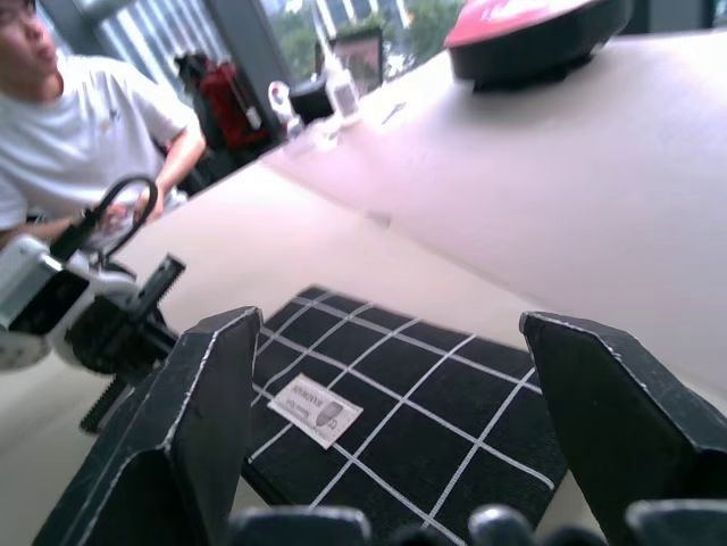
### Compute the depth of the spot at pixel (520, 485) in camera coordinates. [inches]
About 6.9 inches from the camera.

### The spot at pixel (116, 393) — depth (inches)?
Around 11.9 inches.

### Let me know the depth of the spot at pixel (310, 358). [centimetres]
Around 28.6 centimetres.

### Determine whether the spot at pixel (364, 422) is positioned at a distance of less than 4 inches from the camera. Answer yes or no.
No.

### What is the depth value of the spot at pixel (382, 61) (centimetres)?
That's 86.0 centimetres.

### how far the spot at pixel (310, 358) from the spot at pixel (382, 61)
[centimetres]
It comes to 74.2 centimetres.

